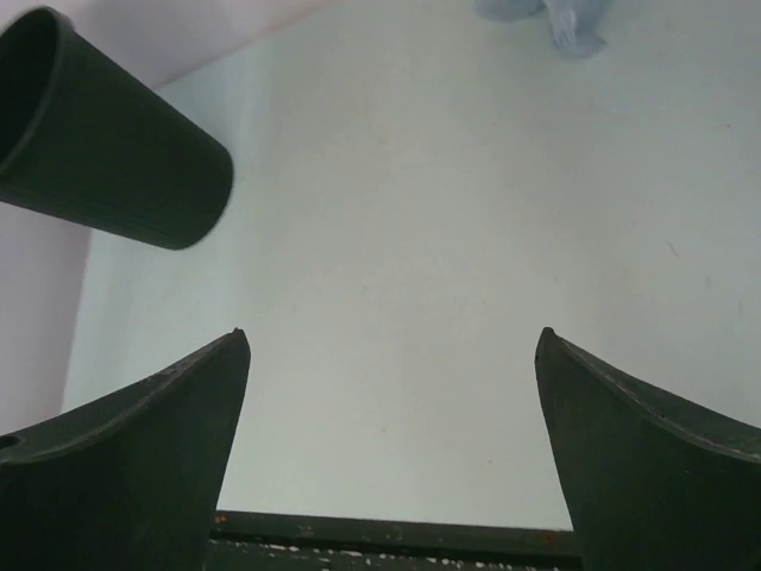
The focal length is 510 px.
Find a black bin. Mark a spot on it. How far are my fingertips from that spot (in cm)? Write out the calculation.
Where the fingertips would meet: pixel (390, 344), depth: about 14.9 cm
Black bin: pixel (70, 145), depth: about 54.4 cm
Ahead = object depth - fingertip depth = 54.4 - 14.9 = 39.5 cm
Right of the fingertips: about -34.6 cm
Down from the fingertips: about -16.7 cm
Distance = sqrt(ahead^2 + right^2 + down^2) = sqrt(39.5^2 + (-34.6)^2 + (-16.7)^2) = 55.1 cm
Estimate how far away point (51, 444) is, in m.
0.072
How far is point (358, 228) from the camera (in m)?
0.623
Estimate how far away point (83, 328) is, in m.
0.847
